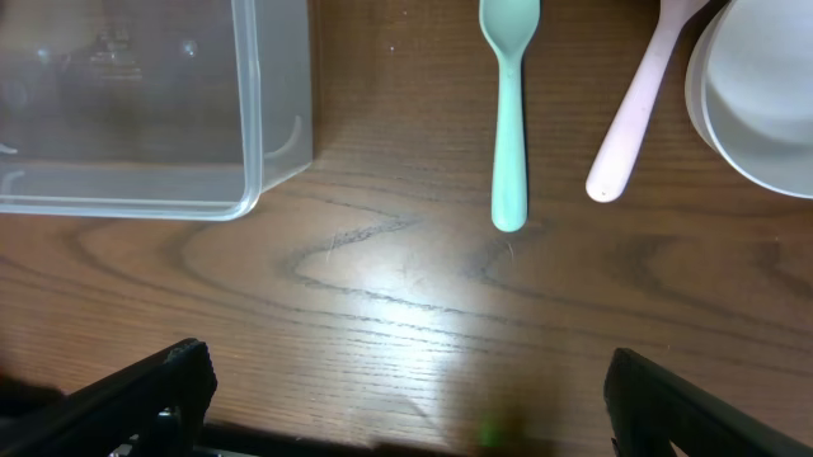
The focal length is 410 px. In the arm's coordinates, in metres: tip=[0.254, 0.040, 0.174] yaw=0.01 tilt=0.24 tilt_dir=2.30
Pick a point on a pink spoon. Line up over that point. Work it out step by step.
Pink spoon: at (614, 164)
Going straight down, the gripper lands at: (449, 211)
Error right in the image ≈ 0.095 m
Error up in the image ≈ 0.034 m
Image right, in the arm's axes = (cos(yaw), sin(yaw)) = (cos(0.01), sin(0.01)) = (1.000, 0.010)
Image up, in the arm's axes = (-sin(yaw), cos(yaw)) = (-0.010, 1.000)
Move = error right * image right + error up * image up = 0.095 * (1.000, 0.010) + 0.034 * (-0.010, 1.000) = (0.095, 0.035) m
New position = tip + move = (0.254, 0.040) + (0.095, 0.035) = (0.349, 0.075) m
Distance to move = sqrt(0.095^2 + 0.035^2) = 0.101 m
Lined up before the move (within 0.02 m)? 0.101 >= 0.02, so no
